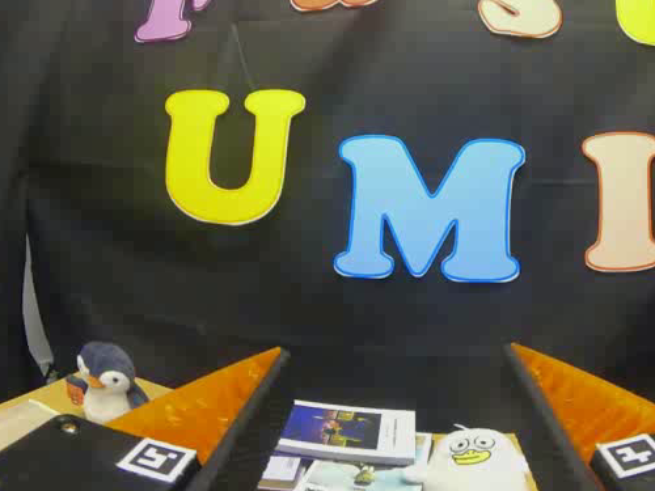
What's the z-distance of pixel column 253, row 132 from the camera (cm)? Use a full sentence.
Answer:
From the viewpoint of this photo, pixel column 253, row 132 is 85.8 cm away.
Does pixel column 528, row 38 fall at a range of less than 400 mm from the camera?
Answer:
No
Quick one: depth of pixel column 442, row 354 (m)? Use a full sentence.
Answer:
The depth of pixel column 442, row 354 is 0.775 m.
